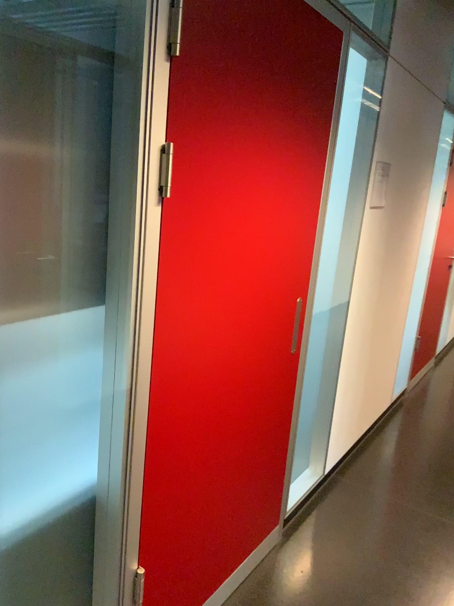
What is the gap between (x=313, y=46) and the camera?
5.50 feet

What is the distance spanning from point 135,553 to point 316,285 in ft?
4.25

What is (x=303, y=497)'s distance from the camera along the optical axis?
103 inches

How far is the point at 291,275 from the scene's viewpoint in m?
1.90

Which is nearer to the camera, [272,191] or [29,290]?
[29,290]

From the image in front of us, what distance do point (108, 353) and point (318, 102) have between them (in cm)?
116

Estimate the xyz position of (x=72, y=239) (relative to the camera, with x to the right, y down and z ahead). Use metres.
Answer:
(-0.34, -0.14, 1.13)

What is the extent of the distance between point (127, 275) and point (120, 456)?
46cm

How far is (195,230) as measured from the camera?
1335 mm

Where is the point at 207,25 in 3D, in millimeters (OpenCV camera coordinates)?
(-46, -657, 1203)

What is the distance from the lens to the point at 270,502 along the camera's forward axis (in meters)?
2.18

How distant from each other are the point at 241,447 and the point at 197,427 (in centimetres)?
34

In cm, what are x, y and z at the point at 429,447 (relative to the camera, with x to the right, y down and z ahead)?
(131, 93, 333)

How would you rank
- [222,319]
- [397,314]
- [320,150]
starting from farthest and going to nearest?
[397,314] > [320,150] > [222,319]

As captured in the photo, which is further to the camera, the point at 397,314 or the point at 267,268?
the point at 397,314

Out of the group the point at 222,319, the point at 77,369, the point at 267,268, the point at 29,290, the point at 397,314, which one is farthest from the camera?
the point at 397,314

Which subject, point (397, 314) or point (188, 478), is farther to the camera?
point (397, 314)

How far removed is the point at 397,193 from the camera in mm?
2847

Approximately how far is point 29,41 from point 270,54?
2.46 ft

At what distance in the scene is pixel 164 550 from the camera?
1.54 metres

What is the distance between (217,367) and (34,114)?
0.89 meters

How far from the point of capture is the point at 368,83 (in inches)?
91.1

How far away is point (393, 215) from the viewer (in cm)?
286
